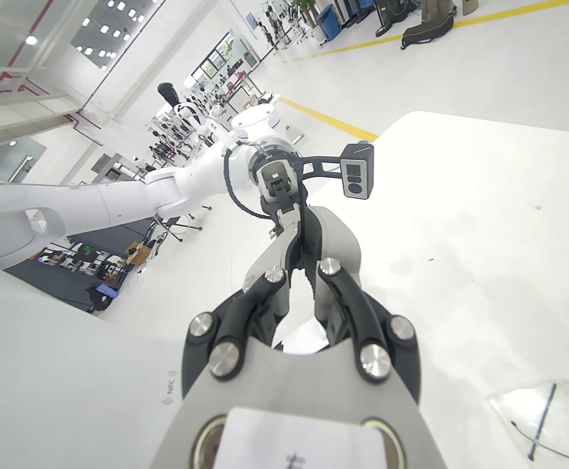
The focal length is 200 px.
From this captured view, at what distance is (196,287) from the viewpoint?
2.295 metres

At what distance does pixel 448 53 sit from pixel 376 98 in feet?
2.235

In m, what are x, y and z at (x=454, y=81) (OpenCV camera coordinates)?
(1.261, -1.144, 1.642)

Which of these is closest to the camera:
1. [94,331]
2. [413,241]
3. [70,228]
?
[94,331]

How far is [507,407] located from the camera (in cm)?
27.5

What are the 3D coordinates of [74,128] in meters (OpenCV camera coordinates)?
(-6.205, -2.478, 5.402)

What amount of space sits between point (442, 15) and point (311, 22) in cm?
355.2

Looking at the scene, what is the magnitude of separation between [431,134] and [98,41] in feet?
27.955

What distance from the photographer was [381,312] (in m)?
0.078

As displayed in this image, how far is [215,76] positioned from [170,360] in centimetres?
769.9

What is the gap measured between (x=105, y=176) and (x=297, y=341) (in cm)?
747.0

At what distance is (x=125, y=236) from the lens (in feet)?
13.493

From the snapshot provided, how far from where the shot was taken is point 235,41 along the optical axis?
592.1 cm

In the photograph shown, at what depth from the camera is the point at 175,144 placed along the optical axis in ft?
15.742

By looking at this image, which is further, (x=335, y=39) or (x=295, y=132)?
(x=335, y=39)

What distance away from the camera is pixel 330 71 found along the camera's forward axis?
354.2cm

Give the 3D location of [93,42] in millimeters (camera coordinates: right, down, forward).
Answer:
(-5433, -4599, 5115)

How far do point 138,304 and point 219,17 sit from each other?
7.725m

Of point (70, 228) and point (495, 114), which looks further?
point (495, 114)

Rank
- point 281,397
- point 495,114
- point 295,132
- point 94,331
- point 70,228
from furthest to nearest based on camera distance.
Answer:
point 295,132, point 495,114, point 70,228, point 94,331, point 281,397

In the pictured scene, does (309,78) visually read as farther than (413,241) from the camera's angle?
Yes

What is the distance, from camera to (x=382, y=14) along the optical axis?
298.3cm

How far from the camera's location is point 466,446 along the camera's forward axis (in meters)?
0.277
